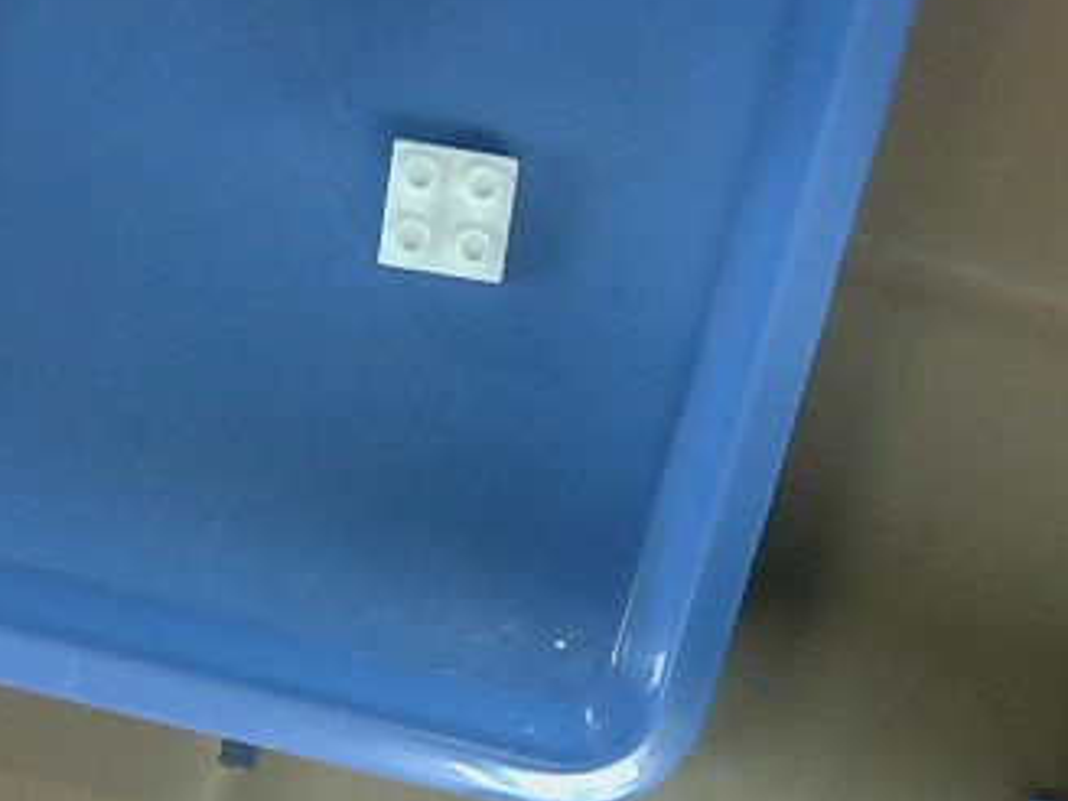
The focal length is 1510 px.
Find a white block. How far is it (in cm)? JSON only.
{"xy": [450, 193], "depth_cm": 38.5}
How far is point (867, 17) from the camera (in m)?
0.377
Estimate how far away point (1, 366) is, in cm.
40.6
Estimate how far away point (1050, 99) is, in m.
0.412
